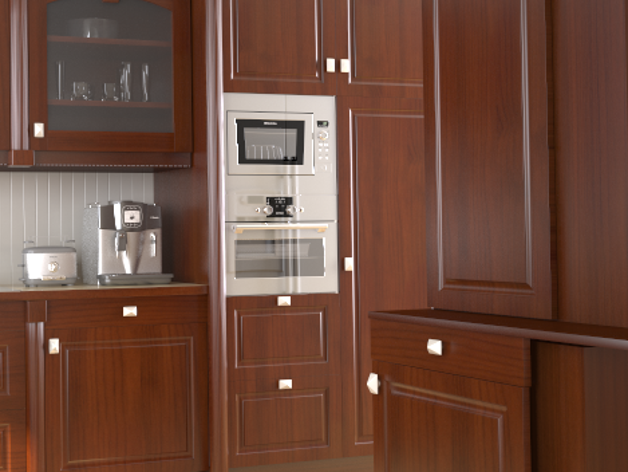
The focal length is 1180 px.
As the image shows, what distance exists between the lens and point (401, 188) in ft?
15.6

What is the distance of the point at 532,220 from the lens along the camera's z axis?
280 cm

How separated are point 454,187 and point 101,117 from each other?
1.72m

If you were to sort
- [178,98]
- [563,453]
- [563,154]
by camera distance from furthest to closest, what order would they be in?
1. [178,98]
2. [563,154]
3. [563,453]

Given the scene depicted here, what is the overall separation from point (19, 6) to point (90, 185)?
89cm

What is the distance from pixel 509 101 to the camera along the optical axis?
2.85 m

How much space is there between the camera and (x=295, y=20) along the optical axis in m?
4.54

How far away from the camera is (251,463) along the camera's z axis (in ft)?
14.6

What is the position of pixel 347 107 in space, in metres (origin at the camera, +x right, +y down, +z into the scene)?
(0.13, -0.50, 4.65)

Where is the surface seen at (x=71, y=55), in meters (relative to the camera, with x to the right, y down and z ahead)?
(-0.88, -0.66, 4.25)

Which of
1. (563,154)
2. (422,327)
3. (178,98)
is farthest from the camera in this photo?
(178,98)

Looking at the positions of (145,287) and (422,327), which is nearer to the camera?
(422,327)

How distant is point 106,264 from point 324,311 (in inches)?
33.9

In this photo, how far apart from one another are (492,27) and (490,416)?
0.93m

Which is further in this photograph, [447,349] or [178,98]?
[178,98]

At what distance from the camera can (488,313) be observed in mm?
2940

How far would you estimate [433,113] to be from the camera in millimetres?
3133

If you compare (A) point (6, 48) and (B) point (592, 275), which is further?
(A) point (6, 48)

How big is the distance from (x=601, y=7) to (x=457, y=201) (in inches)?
25.6

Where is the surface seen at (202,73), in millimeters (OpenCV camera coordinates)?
(-414, -607, 4384)

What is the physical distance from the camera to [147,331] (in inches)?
168

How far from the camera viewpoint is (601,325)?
2620 mm

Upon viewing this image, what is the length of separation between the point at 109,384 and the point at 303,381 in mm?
777
